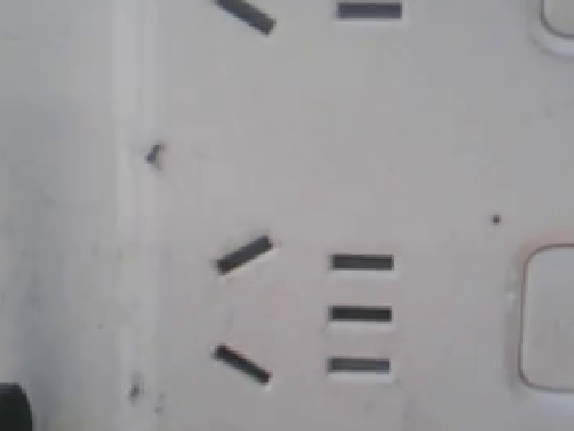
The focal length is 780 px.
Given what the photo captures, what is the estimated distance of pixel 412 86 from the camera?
3.41 inches

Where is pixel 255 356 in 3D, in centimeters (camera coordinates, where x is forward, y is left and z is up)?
(9.0, 0.4, -1.6)

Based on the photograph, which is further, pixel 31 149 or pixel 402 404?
pixel 31 149

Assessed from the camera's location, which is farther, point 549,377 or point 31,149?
point 31,149

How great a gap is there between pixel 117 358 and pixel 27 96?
41 mm

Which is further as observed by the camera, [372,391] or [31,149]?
[31,149]

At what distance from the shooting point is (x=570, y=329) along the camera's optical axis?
0.287 ft

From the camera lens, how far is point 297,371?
0.296 feet

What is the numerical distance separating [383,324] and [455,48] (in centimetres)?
3.2

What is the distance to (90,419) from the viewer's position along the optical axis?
0.12 meters

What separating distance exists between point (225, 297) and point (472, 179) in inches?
1.22

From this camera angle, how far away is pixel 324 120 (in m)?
0.09

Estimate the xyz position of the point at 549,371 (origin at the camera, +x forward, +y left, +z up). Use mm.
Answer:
(88, -30, -18)

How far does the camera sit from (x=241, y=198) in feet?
0.29

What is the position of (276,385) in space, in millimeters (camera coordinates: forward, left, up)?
(91, 1, -20)

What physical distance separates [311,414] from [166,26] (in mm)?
47

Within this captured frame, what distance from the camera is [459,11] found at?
0.280 ft

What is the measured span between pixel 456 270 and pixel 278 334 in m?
0.02

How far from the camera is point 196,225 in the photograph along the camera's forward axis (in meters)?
0.09

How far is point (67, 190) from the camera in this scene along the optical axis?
0.12 metres
